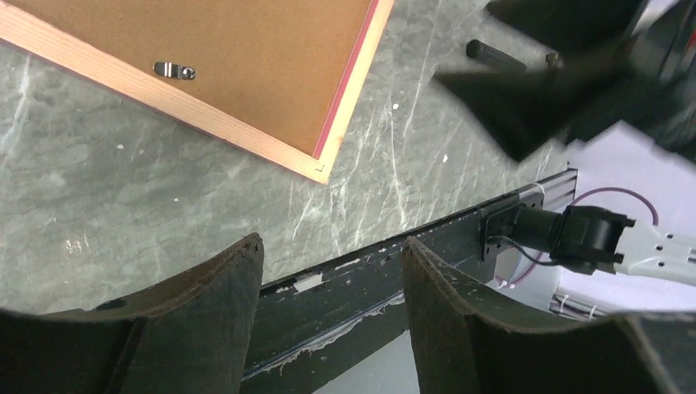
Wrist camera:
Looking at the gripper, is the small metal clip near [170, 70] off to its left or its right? Hmm, left.
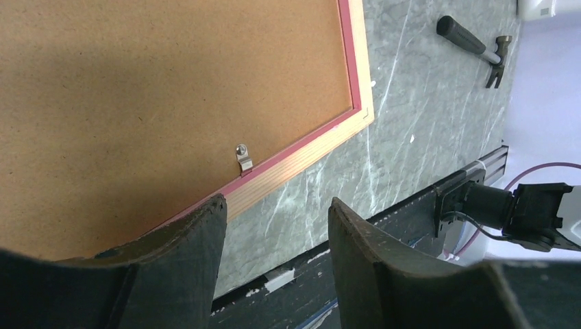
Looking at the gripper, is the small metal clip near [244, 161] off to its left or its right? Hmm, left.
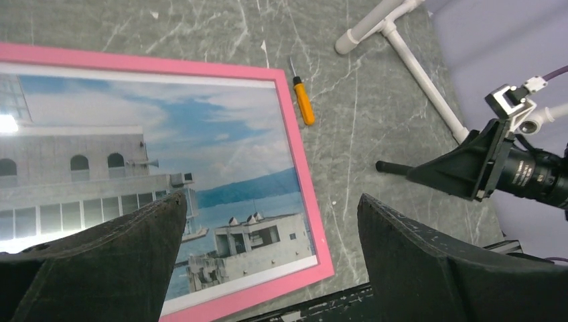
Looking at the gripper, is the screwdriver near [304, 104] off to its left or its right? Hmm, right.
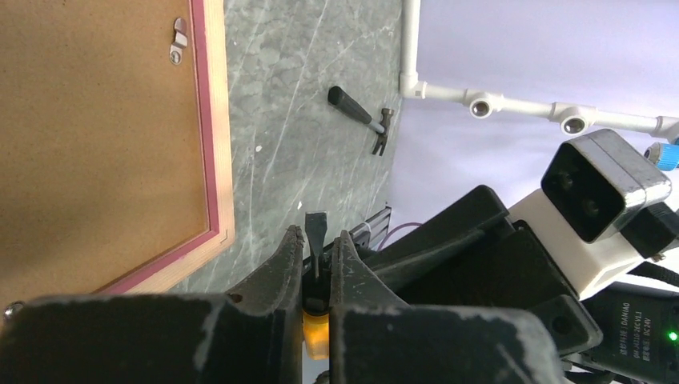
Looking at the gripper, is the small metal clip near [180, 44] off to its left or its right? Hmm, left.
